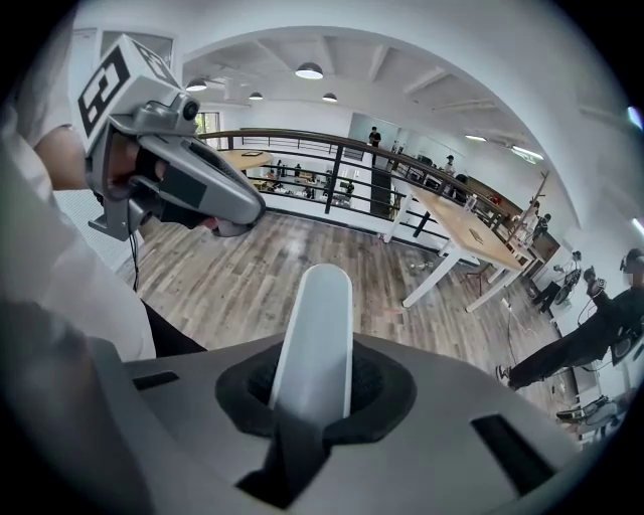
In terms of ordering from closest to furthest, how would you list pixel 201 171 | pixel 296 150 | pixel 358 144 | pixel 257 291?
pixel 201 171, pixel 257 291, pixel 358 144, pixel 296 150

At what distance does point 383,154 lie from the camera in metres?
1.344

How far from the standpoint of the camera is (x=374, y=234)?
1921mm

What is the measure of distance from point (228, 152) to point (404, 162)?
1919mm

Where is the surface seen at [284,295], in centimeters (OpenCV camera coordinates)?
(-26.8, 31.3, 113.9)

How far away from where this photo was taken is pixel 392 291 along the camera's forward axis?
132.6 cm

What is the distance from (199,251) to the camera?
1.279 meters

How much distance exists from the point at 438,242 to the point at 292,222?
2.151m

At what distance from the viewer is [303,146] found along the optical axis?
5.652 m

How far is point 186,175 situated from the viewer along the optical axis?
2.99 inches

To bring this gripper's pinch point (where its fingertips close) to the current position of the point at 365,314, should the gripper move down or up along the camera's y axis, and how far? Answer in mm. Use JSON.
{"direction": "down", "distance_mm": 416}

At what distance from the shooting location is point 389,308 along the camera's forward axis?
1188 mm

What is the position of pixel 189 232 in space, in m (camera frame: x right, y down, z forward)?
(-1.494, -0.252, 1.444)

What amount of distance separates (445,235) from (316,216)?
75.60 inches

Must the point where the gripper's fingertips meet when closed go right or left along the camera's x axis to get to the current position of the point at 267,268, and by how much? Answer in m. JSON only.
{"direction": "left", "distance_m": 0.448}

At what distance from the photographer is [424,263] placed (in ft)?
5.594

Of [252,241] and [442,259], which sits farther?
[442,259]

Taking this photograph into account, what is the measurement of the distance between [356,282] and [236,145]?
24.913ft

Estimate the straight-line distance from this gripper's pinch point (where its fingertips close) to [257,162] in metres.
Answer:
1.351

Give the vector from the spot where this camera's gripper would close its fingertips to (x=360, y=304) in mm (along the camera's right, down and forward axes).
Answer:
(345, 350, 1076)

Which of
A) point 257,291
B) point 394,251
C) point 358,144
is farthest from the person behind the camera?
point 394,251

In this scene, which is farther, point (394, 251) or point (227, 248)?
point (394, 251)

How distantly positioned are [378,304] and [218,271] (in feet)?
4.583

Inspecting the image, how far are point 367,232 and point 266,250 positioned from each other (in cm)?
127.4

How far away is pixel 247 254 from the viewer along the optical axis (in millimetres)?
1361

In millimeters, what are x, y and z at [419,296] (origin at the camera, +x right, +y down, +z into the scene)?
(797, 332, 1069)

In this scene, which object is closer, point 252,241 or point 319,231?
point 252,241
